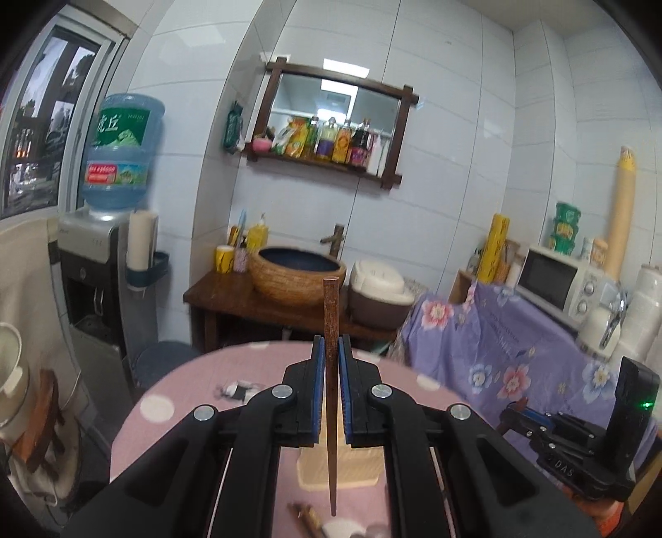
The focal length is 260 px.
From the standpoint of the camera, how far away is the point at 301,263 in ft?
3.752

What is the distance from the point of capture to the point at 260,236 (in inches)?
45.60

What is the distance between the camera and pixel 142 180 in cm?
63.5

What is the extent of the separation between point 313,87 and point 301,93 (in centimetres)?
7.1

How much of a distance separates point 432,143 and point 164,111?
125.7 cm

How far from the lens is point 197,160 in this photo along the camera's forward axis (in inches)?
28.56

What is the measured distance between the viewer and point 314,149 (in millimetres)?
1053

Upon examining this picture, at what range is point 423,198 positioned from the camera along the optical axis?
4.026 feet

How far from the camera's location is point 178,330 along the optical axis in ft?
3.009

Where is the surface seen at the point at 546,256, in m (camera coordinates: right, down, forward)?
(0.945, -0.094, 0.819)

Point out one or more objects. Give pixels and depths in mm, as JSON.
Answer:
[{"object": "upright chopstick", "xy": [331, 397], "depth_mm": 117}, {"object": "table", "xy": [174, 397], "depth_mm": 389}]

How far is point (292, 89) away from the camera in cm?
101.4

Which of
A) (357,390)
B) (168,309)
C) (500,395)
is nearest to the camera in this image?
(357,390)

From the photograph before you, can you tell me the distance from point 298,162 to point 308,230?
1.116 feet

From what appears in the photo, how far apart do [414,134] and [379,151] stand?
10.22 inches

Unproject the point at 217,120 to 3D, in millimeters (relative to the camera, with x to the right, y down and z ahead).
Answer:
(-408, -560, 709)

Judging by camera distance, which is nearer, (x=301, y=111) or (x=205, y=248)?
(x=205, y=248)

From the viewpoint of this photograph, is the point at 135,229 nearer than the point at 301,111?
Yes
